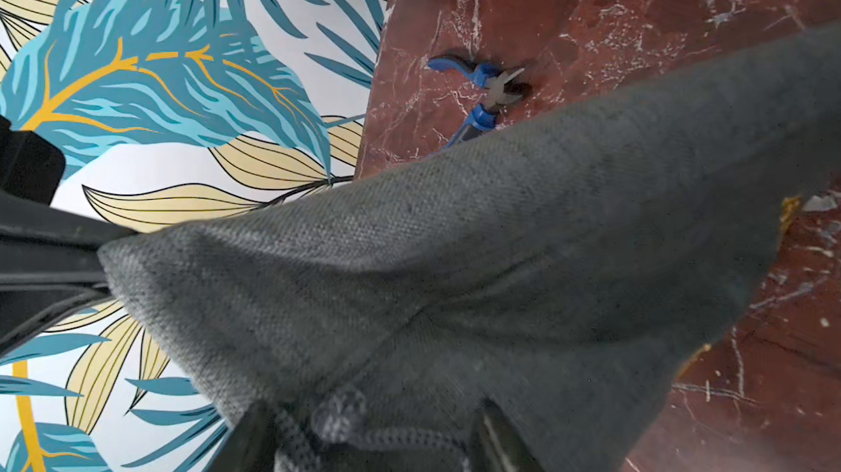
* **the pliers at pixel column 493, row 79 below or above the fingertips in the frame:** above
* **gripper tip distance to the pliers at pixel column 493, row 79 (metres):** 0.326
